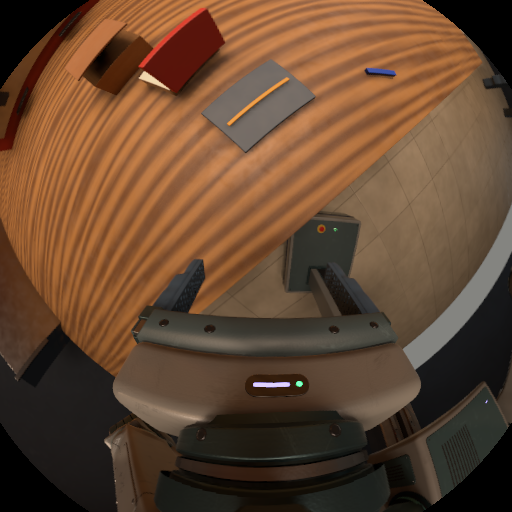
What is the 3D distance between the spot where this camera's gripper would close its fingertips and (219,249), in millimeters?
227

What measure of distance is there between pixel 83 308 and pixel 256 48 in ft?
3.189

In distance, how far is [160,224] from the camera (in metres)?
0.352

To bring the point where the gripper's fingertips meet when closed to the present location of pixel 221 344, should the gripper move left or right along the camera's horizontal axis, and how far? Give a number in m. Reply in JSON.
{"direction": "left", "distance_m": 0.021}

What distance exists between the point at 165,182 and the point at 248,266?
24.6cm

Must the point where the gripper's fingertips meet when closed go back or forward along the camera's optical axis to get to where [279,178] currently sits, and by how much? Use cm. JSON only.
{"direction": "forward", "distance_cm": 15.1}

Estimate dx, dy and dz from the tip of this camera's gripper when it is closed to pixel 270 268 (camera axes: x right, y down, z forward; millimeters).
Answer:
(102, 82, 1235)

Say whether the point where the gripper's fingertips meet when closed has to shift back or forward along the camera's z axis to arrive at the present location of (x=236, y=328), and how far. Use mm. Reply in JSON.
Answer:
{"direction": "back", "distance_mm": 94}

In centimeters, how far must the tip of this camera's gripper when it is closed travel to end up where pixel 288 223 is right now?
20.7

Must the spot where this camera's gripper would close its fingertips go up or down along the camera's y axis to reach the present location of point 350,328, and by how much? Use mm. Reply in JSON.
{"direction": "down", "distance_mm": 17}

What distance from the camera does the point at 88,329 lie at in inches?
21.16

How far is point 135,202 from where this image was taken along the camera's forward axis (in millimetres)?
331

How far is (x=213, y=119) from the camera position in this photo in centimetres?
26.1

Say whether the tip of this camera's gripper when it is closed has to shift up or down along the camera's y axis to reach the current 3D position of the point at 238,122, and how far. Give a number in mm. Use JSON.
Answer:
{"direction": "up", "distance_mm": 248}

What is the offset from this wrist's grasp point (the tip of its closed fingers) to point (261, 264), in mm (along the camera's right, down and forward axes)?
(33, 51, 1223)

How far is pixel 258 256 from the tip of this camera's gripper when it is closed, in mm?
214

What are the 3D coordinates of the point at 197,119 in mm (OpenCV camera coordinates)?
(-110, -256, 267)

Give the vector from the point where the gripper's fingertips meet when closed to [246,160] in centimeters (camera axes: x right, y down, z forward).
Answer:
(-2.6, -18.6, 13.9)

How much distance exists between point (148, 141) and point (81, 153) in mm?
240

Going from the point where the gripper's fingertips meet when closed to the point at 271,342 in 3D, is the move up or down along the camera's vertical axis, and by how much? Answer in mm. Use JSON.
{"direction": "down", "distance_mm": 18}
